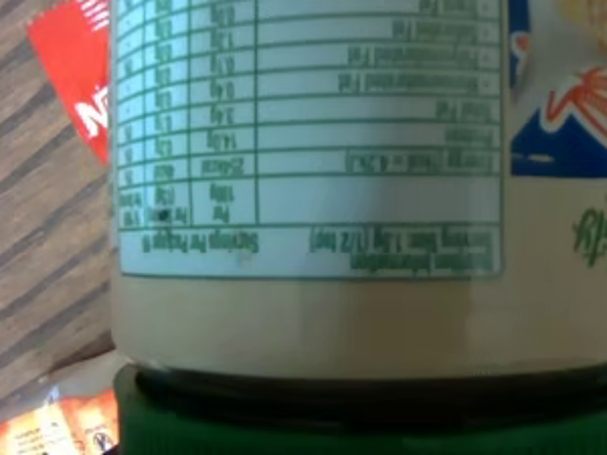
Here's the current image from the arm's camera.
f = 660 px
Say the depth of point (81, 314). Give it in centimetres. Answer: 16.3 cm from the camera.
At what distance from the camera does point (563, 120) appear in centimetres? Answer: Roughly 5.8 cm.
Please report the distance between the lens and point (300, 401). Give it in centimetres. Answer: 6.2 cm.
Estimate the camera's range to point (316, 407). Give it in centimetres. Answer: It's about 6.2 cm away.
Does point (75, 195) lie farther from the camera than point (494, 156)? (yes/no) Answer: Yes.
